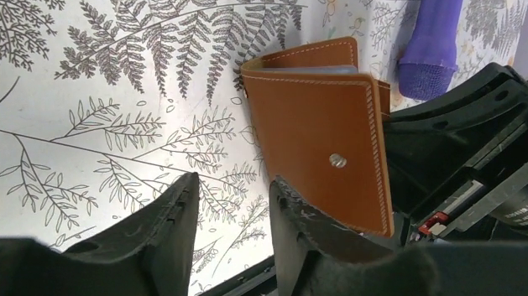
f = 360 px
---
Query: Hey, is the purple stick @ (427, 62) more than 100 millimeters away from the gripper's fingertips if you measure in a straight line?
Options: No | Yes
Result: Yes
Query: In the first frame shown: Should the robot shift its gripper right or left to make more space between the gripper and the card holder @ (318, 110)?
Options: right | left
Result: left
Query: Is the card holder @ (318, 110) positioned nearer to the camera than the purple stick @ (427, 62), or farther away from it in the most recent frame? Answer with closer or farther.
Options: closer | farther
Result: closer
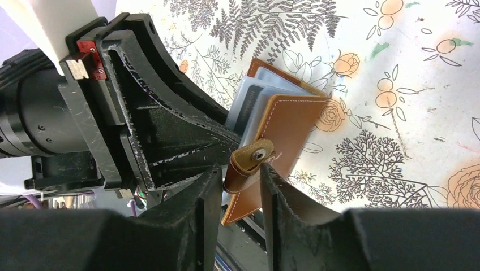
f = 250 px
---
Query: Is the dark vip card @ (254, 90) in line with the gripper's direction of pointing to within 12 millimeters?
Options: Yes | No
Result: No
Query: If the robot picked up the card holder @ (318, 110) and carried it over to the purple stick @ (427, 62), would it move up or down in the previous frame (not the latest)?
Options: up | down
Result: up
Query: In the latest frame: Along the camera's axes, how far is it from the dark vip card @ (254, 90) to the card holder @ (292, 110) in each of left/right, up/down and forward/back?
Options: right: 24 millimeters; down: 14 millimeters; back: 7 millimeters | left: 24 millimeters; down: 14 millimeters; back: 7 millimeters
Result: right: 24 millimeters; down: 14 millimeters; back: 7 millimeters
